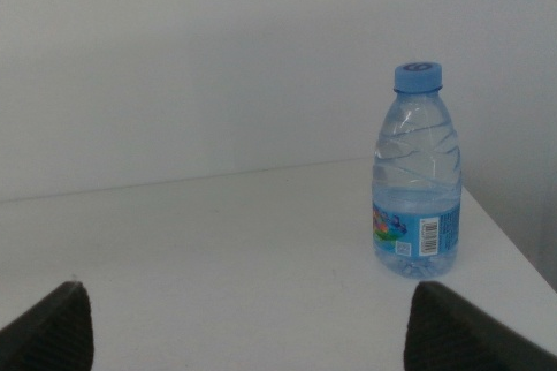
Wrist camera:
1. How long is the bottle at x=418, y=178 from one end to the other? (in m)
about 0.164 metres
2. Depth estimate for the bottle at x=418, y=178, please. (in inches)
about 14.9 inches
